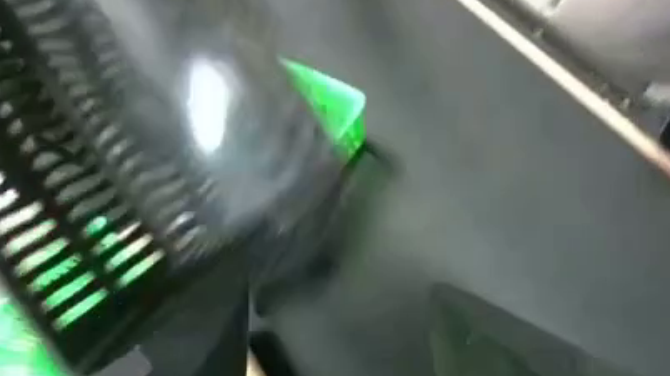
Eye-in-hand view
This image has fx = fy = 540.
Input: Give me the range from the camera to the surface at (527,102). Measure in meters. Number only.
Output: 0.374
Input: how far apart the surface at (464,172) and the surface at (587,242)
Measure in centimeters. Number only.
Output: 8.6
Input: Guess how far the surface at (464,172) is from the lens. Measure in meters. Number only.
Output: 0.372
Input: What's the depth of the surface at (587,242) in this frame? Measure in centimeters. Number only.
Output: 33.4
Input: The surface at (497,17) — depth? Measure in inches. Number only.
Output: 15.8
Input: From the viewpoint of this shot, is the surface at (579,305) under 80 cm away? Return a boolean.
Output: true
